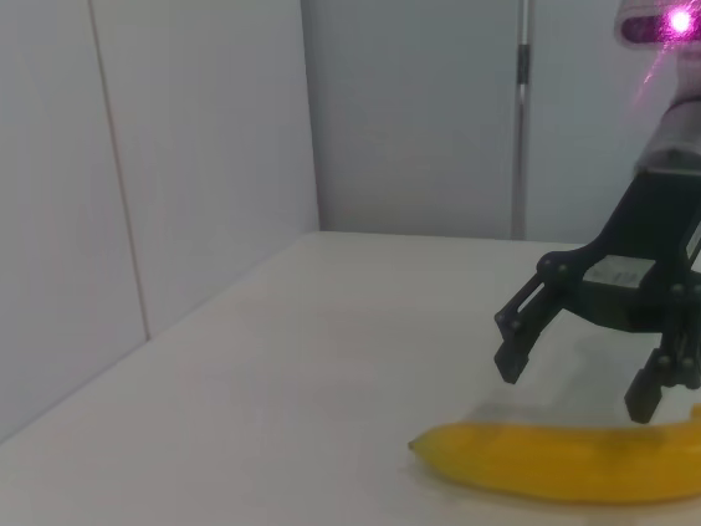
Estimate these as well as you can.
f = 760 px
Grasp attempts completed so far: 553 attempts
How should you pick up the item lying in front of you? Gently, so it doesn't bruise.
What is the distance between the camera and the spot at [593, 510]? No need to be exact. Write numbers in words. Sixteen inches.
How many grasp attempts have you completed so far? I have completed 553 attempts so far.
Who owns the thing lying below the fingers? I can't tell from this view.
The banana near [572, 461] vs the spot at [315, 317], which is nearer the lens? The banana near [572, 461].
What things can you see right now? I see a yellow banana, a black two-fingered gripper, a white surface, and white and grey panels behind it with a thin vertical metal strip.
